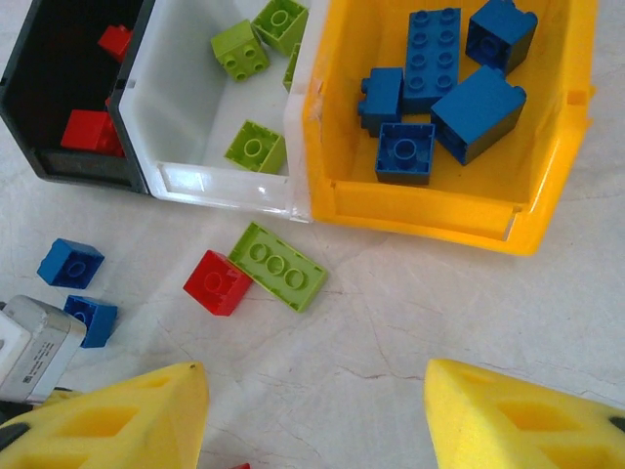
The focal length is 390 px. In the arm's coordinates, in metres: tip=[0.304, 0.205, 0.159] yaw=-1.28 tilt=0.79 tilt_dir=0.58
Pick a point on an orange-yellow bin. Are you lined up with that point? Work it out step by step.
Orange-yellow bin: at (430, 209)
Where the gripper would land if lowered vertically: (383, 361)
Gap right in the image ≈ 0.034 m
Gap up in the image ≈ 0.075 m
Image right, in the arm's axes = (cos(yaw), sin(yaw)) = (cos(-1.28), sin(-1.28)) = (0.287, -0.958)
Image up, in the arm's axes = (-sin(yaw), cos(yaw)) = (0.958, 0.287)
Move = gap right * image right + gap up * image up = 0.034 * (0.287, -0.958) + 0.075 * (0.958, 0.287) = (0.082, -0.011) m
Target = tip + move = (0.304, 0.205) + (0.082, -0.011) = (0.386, 0.194) m
Distance to move = sqrt(0.082^2 + (-0.011)^2) = 0.083 m
Lined up (within 0.02 m)? 0.083 >= 0.02, so no
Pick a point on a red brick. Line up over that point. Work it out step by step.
Red brick: at (217, 281)
Where the gripper would land if lowered vertically: (383, 361)
Gap right in the image ≈ -0.102 m
Gap up in the image ≈ 0.050 m
Image right, in the arm's axes = (cos(yaw), sin(yaw)) = (cos(-1.28), sin(-1.28)) = (0.287, -0.958)
Image up, in the arm's axes = (-sin(yaw), cos(yaw)) = (0.958, 0.287)
Move = gap right * image right + gap up * image up = -0.102 * (0.287, -0.958) + 0.050 * (0.958, 0.287) = (0.019, 0.112) m
Target = tip + move = (0.304, 0.205) + (0.019, 0.112) = (0.323, 0.317) m
Distance to move = sqrt(0.019^2 + 0.112^2) = 0.114 m
Already lined up (within 0.02 m)? 0.114 >= 0.02, so no
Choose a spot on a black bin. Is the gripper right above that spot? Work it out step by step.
Black bin: at (89, 169)
Where the gripper would land if lowered vertically: (383, 361)
Gap right in the image ≈ -0.206 m
Gap up in the image ≈ 0.139 m
Image right, in the arm's axes = (cos(yaw), sin(yaw)) = (cos(-1.28), sin(-1.28)) = (0.287, -0.958)
Image up, in the arm's axes = (-sin(yaw), cos(yaw)) = (0.958, 0.287)
Move = gap right * image right + gap up * image up = -0.206 * (0.287, -0.958) + 0.139 * (0.958, 0.287) = (0.074, 0.237) m
Target = tip + move = (0.304, 0.205) + (0.074, 0.237) = (0.378, 0.442) m
Distance to move = sqrt(0.074^2 + 0.237^2) = 0.248 m
Lined up (within 0.02 m)? 0.248 >= 0.02, so no
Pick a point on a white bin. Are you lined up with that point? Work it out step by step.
White bin: at (187, 98)
Where the gripper would land if lowered vertically: (383, 361)
Gap right in the image ≈ -0.121 m
Gap up in the image ≈ 0.178 m
Image right, in the arm's axes = (cos(yaw), sin(yaw)) = (cos(-1.28), sin(-1.28)) = (0.287, -0.958)
Image up, in the arm's axes = (-sin(yaw), cos(yaw)) = (0.958, 0.287)
Move = gap right * image right + gap up * image up = -0.121 * (0.287, -0.958) + 0.178 * (0.958, 0.287) = (0.136, 0.167) m
Target = tip + move = (0.304, 0.205) + (0.136, 0.167) = (0.440, 0.372) m
Distance to move = sqrt(0.136^2 + 0.167^2) = 0.215 m
Lined up (within 0.02 m)? 0.215 >= 0.02, so no
